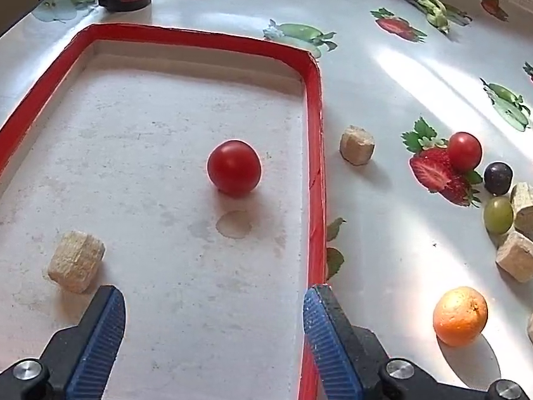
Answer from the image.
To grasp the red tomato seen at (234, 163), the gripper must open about 3.1 cm.
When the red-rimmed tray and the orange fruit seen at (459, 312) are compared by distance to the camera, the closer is the orange fruit.
